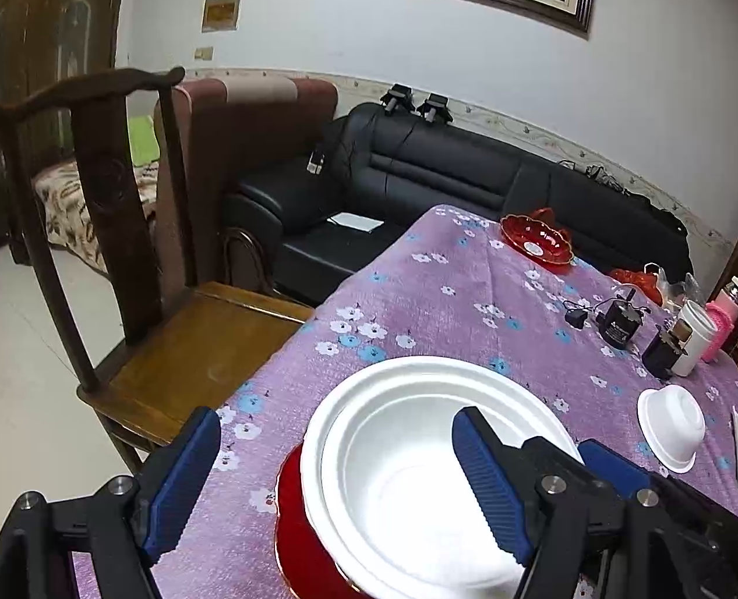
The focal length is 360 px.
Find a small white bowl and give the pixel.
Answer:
[670,425]

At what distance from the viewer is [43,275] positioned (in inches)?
13.89

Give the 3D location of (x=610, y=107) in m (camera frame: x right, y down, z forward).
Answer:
(1.181, -0.918, 1.240)

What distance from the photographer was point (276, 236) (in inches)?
48.97

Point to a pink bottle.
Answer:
[719, 322]

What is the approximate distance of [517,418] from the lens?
19.2 centimetres

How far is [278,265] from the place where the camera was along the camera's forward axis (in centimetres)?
126.0

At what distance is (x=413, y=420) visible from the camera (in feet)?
0.65

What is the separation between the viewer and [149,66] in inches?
76.54

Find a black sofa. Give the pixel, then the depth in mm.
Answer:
[454, 171], 1442 mm

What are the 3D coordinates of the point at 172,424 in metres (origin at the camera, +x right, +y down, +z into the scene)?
(-0.316, 0.202, 0.492)

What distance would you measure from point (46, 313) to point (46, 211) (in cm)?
80.1

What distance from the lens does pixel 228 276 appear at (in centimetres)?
144.2

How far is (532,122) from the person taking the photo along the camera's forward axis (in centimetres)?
144.4

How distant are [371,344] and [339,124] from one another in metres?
1.52

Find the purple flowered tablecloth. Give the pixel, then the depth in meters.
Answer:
[454, 294], 0.455 meters

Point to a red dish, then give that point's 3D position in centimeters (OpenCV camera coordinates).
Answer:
(536,238), at (35.7, -12.9, 69.4)

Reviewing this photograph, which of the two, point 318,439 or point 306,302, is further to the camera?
point 306,302

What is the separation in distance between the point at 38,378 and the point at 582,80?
2679mm

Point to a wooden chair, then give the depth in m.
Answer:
[198,341], 0.661 m

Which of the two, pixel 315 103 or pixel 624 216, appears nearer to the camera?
pixel 624 216

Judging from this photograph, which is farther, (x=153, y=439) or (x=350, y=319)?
(x=153, y=439)

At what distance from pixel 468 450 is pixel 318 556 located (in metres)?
0.10
